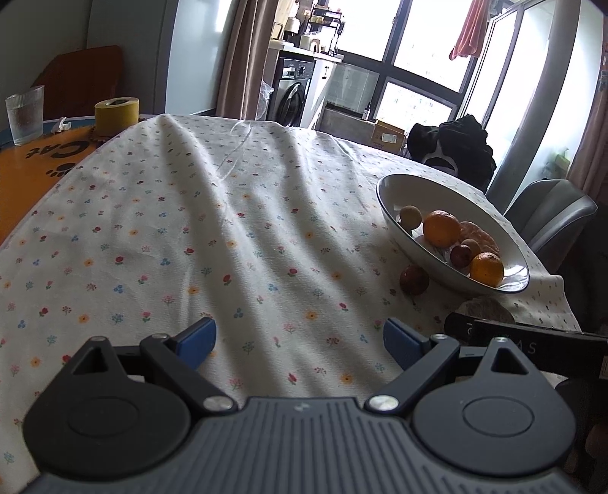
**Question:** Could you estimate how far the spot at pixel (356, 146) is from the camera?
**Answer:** Approx. 50.6 centimetres.

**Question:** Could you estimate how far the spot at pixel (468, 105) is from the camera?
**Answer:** Approx. 197.7 centimetres.

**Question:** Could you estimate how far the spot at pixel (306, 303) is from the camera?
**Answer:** Approx. 19.6 centimetres.

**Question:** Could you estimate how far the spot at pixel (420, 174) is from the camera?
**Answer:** Approx. 49.4 centimetres.

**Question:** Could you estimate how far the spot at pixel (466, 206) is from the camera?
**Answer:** Approx. 34.1 centimetres.

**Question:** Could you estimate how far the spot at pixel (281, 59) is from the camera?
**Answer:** Approx. 134.1 centimetres.

